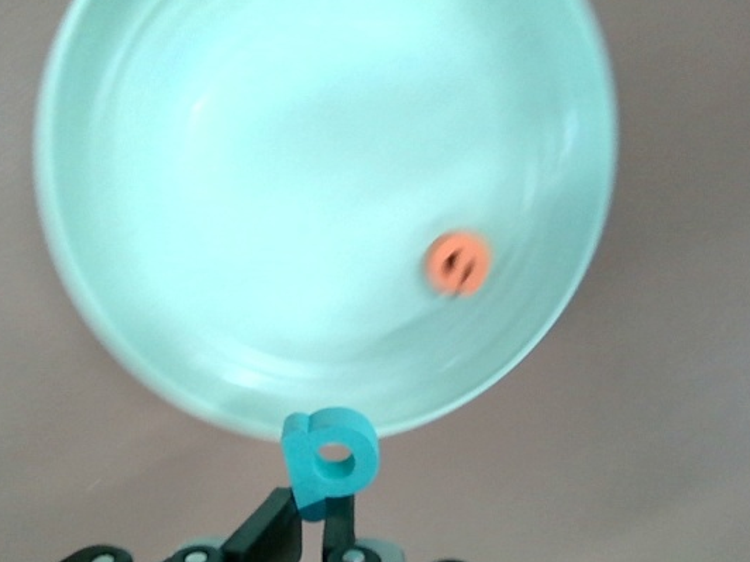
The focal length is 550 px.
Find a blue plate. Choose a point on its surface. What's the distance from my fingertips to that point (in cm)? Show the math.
Where the fingertips would meet: at (310, 518), depth ≈ 16.4 cm
Blue plate: at (260, 148), depth ≈ 19.7 cm
Forward = object depth - fingertip depth = 19.7 - 16.4 = 3.3 cm
Right of the fingertips ≈ -2.0 cm
Down from the fingertips ≈ -12.2 cm
Straight-line distance = sqrt(forward^2 + right^2 + down^2) = sqrt(3.3^2 + (-2.0)^2 + (-12.2)^2) = 12.8 cm
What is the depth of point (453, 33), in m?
0.19
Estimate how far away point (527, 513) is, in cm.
29.0
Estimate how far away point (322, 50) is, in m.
0.19
